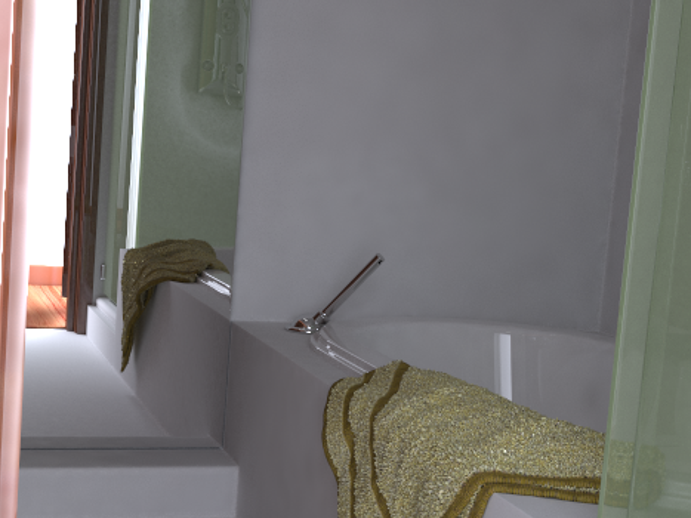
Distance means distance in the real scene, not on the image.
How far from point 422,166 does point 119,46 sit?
83 centimetres

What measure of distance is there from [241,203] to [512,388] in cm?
82

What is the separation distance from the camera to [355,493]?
86.4 inches

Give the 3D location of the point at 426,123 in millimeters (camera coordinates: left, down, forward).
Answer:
(-210, -348, 3386)

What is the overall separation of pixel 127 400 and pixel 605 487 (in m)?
1.81

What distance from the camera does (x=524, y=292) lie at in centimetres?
353

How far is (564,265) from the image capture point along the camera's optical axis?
140 inches

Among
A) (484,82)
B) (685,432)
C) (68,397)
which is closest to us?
(685,432)

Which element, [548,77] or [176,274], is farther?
[548,77]

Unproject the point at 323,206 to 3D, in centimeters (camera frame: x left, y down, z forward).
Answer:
(6, -13, 332)

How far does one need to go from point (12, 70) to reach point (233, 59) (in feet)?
9.10

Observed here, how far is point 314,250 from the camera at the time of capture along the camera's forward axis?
333 cm

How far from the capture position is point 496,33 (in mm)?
3418

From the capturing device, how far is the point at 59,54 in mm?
3053

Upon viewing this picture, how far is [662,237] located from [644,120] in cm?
14

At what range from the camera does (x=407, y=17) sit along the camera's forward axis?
3.34m

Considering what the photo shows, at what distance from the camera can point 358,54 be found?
3.31 metres

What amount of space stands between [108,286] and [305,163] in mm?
574

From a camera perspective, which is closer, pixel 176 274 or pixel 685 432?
pixel 685 432

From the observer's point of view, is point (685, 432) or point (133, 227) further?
point (133, 227)

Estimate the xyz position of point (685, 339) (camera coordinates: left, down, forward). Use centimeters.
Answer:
(-39, 9, 150)

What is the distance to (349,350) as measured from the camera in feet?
9.02

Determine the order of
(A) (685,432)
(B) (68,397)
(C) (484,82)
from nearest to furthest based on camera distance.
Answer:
(A) (685,432), (B) (68,397), (C) (484,82)
